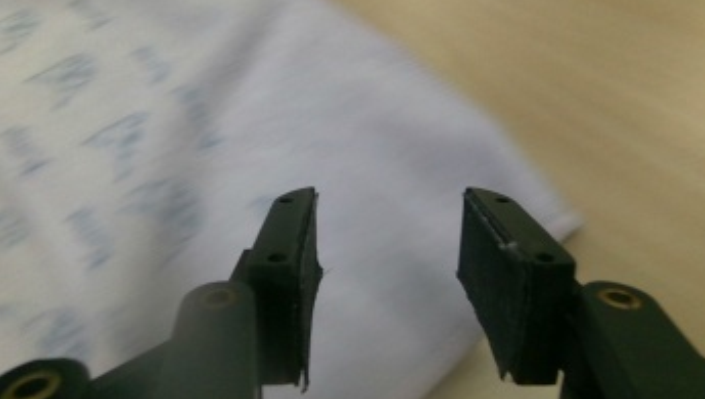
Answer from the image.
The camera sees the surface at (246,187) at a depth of 0.156 m.
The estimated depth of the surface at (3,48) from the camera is 0.206 m.
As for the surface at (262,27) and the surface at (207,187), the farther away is the surface at (262,27).
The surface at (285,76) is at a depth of 0.180 m.
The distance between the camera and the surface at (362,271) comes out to 0.138 m.
